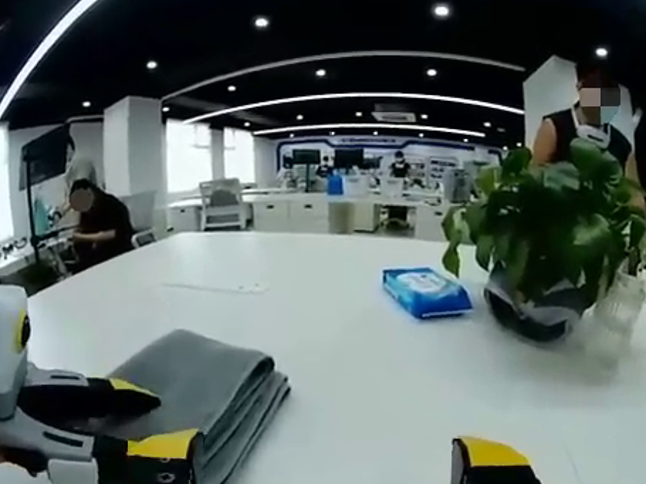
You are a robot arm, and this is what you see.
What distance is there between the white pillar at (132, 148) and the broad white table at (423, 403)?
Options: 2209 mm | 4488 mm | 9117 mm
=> 4488 mm
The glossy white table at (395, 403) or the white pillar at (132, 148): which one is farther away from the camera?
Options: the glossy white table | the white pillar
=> the white pillar
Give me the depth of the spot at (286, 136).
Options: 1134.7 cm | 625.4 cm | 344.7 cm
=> 625.4 cm
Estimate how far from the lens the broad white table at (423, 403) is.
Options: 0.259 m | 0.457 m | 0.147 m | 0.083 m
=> 0.259 m
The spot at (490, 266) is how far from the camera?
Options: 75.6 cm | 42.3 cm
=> 42.3 cm
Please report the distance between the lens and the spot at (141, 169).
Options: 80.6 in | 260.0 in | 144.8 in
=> 144.8 in
